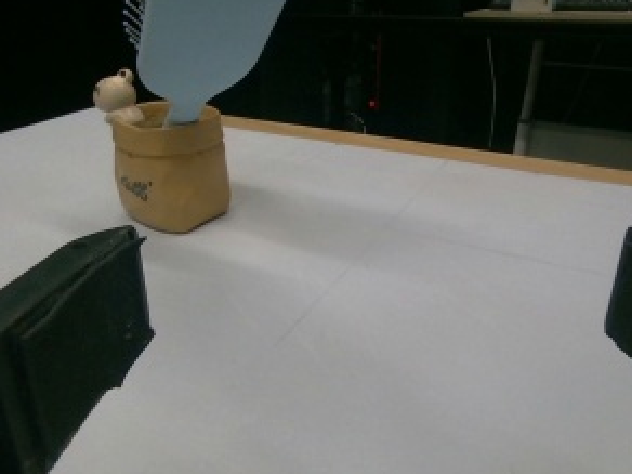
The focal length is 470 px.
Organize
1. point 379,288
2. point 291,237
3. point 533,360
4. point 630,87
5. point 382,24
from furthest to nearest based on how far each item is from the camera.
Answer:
point 630,87, point 382,24, point 291,237, point 379,288, point 533,360

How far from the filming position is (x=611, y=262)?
0.283m

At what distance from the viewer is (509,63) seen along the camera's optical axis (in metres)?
1.526

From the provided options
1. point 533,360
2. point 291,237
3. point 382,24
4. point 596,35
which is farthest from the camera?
point 382,24

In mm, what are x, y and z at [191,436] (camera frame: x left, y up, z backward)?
(49, -79, -189)

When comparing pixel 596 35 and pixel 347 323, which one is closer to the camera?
pixel 347 323

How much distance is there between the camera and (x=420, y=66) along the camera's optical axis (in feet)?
5.617

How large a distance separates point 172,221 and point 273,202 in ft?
0.271

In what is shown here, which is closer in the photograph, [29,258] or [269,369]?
[269,369]

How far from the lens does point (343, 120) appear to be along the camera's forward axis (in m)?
2.015

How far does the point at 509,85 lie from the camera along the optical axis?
1.553 meters

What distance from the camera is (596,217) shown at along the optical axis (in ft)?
1.092

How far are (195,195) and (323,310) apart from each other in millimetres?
132

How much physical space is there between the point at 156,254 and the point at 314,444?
17.9cm

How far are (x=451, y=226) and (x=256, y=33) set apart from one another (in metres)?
0.181

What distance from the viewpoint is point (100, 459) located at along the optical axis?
7.17 inches

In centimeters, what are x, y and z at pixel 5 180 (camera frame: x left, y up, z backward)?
(27.9, 5.1, -43.3)

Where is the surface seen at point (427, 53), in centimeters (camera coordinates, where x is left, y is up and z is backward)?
(-40.0, 65.8, -165.2)

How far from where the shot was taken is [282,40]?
1.485 meters

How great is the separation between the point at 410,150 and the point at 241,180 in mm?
182

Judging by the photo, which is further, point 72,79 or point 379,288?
point 72,79

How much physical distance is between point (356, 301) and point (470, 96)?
61.26 inches

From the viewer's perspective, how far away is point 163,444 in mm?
187
